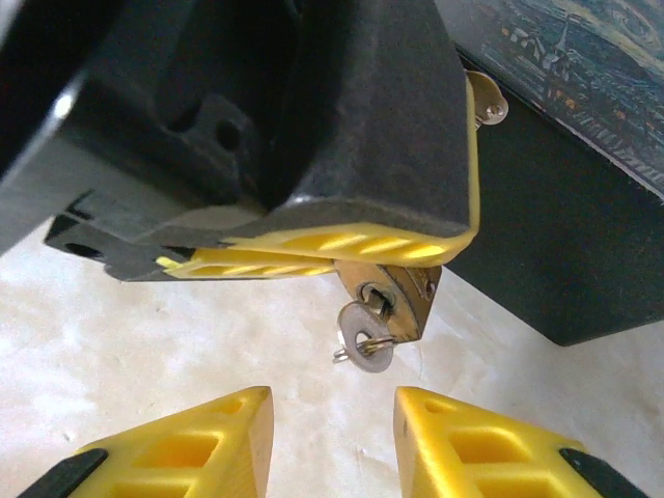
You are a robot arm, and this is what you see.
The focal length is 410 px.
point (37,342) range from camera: 0.123 m
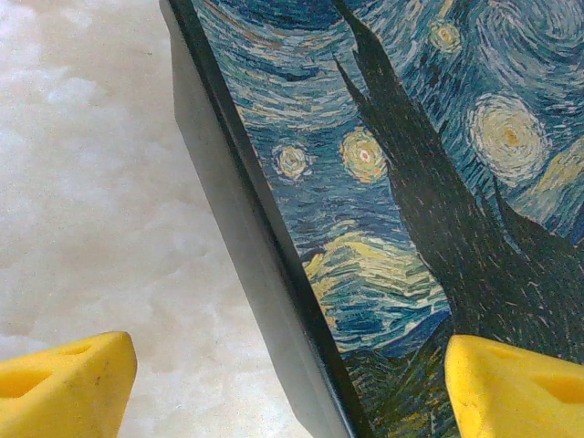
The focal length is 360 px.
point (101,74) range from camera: 0.171 m
